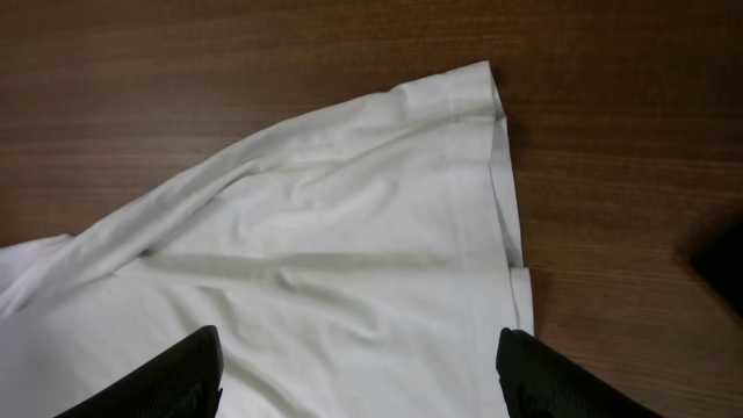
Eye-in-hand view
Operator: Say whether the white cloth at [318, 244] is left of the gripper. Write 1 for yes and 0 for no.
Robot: 1
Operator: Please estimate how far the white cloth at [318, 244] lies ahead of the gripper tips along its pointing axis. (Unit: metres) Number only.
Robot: 0.148
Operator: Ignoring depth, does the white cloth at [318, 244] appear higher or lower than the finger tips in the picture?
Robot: higher
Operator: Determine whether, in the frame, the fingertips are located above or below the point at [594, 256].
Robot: below
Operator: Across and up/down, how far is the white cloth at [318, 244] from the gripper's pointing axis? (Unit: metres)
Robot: left by 0.034 / down by 0.056
